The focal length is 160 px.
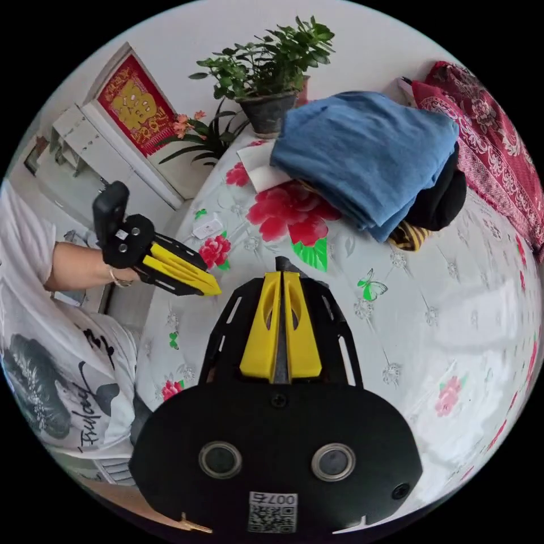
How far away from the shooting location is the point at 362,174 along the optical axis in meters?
0.134

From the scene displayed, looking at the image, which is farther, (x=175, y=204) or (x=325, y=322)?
(x=175, y=204)

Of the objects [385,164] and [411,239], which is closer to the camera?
[385,164]

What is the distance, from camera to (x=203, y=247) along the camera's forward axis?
11.76 inches

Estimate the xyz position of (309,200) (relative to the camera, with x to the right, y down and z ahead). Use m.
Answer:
(0.070, -0.148, 0.274)

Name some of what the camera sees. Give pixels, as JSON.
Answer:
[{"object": "potted plant", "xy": [266, 68]}]

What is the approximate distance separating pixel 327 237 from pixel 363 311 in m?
0.128

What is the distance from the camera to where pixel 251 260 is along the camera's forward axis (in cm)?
26.6

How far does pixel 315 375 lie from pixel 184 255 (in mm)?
196

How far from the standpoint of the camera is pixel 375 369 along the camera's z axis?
6.70 inches

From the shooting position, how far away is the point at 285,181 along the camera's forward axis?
298mm

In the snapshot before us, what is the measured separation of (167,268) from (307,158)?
232 millimetres

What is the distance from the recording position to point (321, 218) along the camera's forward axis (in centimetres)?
25.7

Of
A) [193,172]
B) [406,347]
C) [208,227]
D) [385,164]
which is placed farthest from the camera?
[193,172]

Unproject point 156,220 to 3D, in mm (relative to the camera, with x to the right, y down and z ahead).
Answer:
(-1314, -650, 1431)

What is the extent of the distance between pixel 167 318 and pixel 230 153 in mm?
498

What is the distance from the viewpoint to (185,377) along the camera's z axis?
0.744 ft

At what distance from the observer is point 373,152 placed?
0.122 meters
